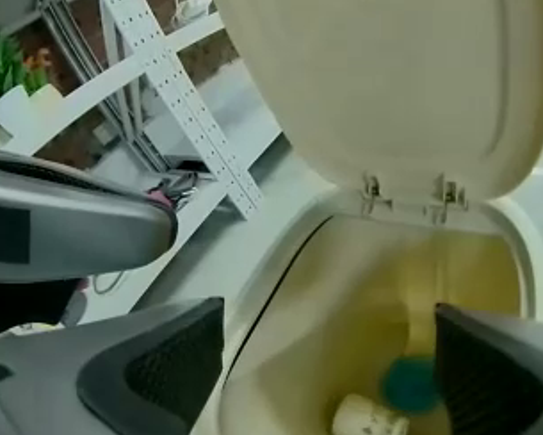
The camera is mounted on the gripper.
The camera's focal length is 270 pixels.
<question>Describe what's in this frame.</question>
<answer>A gripper is over an open cream-colored container with a hinged lid, with a white item and a teal item inside and a white perforated metal frame in the background.</answer>
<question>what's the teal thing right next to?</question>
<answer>It's next to a small white item.</answer>
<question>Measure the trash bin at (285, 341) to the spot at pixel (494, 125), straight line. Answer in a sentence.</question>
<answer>The distance separating the trash bin at (285, 341) and the spot at pixel (494, 125) is roughly 23.6cm.</answer>
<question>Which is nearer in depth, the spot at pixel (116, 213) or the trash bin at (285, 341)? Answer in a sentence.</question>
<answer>When the spot at pixel (116, 213) and the trash bin at (285, 341) are compared by distance to the camera, the closer is the spot at pixel (116, 213).</answer>
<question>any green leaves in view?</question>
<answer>Yes, there are some green leaves at the upper left.</answer>
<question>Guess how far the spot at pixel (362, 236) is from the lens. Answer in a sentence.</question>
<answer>The spot at pixel (362, 236) sits 24.6cm from the camera.</answer>
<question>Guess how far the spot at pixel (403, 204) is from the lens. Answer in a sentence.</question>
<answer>The spot at pixel (403, 204) is at a depth of 20.8cm.</answer>
